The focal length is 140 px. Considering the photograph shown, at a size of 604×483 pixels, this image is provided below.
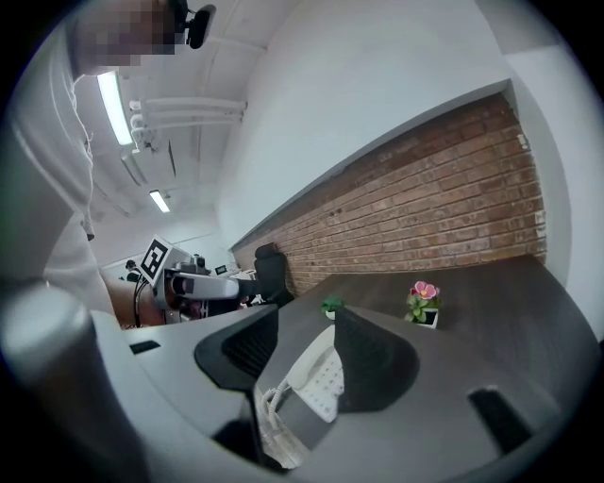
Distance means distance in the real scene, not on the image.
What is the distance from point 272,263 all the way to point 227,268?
3.232m

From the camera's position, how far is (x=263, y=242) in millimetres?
2068

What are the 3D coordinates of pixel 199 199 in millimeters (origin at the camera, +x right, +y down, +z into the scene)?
(-3180, -1127, 3580)

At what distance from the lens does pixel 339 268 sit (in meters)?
1.063

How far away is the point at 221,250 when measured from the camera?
4175mm

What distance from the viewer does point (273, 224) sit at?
1698 millimetres

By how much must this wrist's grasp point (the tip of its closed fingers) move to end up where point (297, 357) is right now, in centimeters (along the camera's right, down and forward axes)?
(-2.2, 33.7, 27.6)

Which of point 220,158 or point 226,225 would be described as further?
point 226,225

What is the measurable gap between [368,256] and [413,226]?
327 millimetres

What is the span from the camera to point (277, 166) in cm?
108.7

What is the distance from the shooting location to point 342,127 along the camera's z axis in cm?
60.6

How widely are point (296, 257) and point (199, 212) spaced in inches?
166.63

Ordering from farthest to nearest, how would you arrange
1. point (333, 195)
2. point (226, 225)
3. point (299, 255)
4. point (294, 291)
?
point (226, 225) → point (294, 291) → point (299, 255) → point (333, 195)

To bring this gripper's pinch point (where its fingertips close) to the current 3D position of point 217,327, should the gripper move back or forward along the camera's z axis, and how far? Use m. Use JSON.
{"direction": "back", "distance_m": 0.057}

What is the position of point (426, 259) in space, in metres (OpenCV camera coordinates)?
(0.604, 0.114, 0.592)

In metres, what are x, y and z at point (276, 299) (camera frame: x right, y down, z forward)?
(-0.290, 0.611, 1.315)

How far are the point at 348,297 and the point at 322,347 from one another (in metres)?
0.393

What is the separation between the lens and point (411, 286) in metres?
0.534

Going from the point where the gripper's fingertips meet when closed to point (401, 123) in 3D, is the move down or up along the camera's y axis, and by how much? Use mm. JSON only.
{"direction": "up", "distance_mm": 509}

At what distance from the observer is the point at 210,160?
7.710 feet

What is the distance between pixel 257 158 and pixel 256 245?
1.447 meters

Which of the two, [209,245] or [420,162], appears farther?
[209,245]

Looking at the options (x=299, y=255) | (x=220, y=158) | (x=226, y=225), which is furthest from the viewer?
(x=226, y=225)

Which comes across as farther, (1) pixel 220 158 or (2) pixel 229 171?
(1) pixel 220 158

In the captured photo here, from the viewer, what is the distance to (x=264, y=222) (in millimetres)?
1741

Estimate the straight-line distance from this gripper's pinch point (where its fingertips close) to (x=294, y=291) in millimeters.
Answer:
1755

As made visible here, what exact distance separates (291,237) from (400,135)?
1.222 m
